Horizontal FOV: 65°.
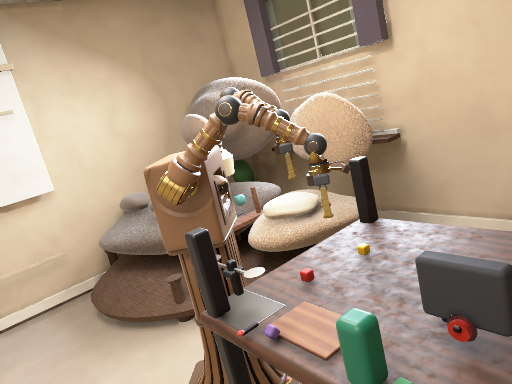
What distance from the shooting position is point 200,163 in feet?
4.438

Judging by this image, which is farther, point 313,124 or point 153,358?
point 313,124

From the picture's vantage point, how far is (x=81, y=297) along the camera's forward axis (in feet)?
12.325

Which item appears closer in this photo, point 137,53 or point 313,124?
point 313,124

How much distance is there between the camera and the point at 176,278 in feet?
9.163

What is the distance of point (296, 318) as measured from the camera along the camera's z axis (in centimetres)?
106.9

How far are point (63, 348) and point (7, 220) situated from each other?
124.5cm

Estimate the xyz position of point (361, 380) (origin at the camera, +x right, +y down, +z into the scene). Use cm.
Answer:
(20.0, 35.7, 76.5)

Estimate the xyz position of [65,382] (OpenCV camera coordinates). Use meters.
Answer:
(-1.166, 1.166, 2.476)

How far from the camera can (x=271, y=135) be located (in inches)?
136.75

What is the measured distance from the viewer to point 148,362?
2.466m

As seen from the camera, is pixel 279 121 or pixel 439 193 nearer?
pixel 279 121

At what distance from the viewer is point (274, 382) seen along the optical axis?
168.7 centimetres

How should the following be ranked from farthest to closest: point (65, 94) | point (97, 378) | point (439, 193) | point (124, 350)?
1. point (65, 94)
2. point (439, 193)
3. point (124, 350)
4. point (97, 378)

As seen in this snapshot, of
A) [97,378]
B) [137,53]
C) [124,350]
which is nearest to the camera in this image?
[97,378]

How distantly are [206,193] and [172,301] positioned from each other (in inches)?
64.22

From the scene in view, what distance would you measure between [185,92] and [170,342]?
2704 millimetres

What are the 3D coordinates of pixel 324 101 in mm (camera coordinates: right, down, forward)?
(482, -637, 2847)

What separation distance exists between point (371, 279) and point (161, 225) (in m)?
0.776

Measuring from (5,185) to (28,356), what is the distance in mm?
1364

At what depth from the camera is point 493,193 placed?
2.894 metres

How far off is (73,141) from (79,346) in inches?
71.53

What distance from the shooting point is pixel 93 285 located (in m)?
3.790
